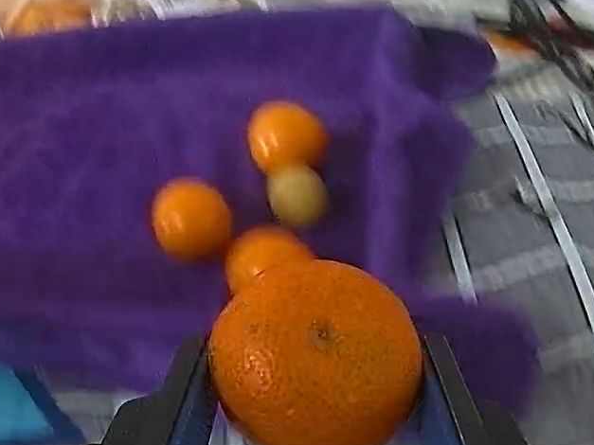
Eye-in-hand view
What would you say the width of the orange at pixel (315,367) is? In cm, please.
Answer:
Approximately 3.9 centimetres
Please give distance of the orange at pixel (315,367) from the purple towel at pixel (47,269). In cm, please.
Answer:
Approximately 18.2 centimetres
